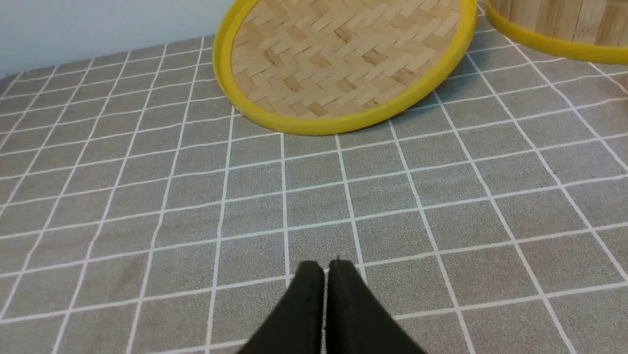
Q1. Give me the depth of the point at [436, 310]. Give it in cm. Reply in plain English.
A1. From the viewpoint of this photo, the point at [436, 310] is 25.3cm away.

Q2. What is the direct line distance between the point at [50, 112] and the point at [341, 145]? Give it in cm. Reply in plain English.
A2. The estimated distance from the point at [341, 145] to the point at [50, 112] is 33.0cm.

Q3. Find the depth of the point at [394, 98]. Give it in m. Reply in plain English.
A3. The point at [394, 98] sits 0.372m from the camera.

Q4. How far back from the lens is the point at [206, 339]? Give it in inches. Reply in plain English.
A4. The distance from the camera to the point at [206, 339] is 10.2in.

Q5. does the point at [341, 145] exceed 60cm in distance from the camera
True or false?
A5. False.

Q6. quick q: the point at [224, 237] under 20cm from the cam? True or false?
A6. False.

